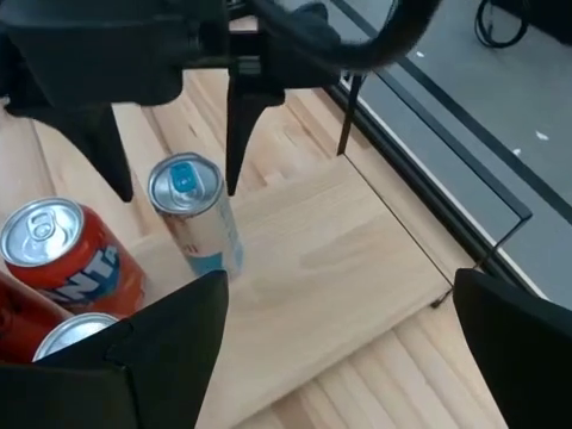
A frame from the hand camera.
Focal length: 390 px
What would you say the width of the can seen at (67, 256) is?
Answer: 66 mm
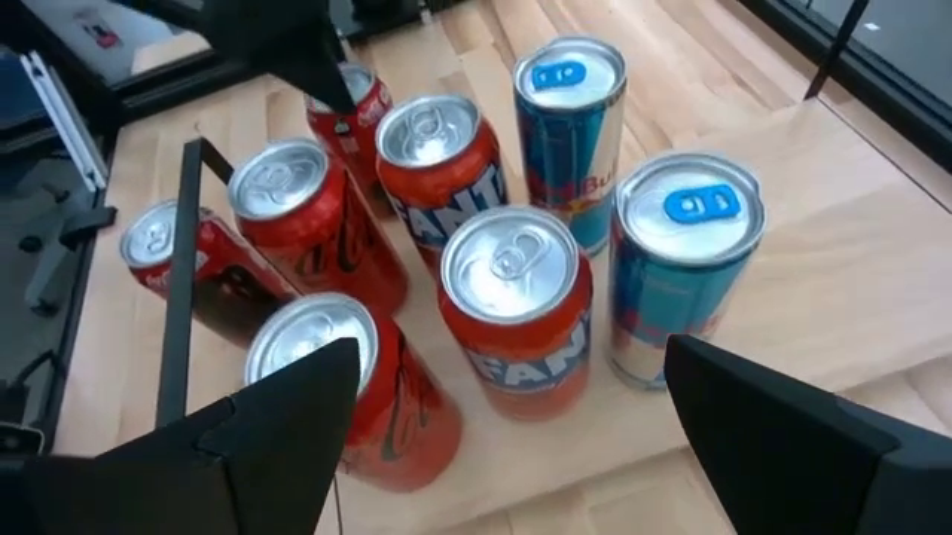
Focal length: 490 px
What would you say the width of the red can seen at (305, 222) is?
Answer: 57 mm
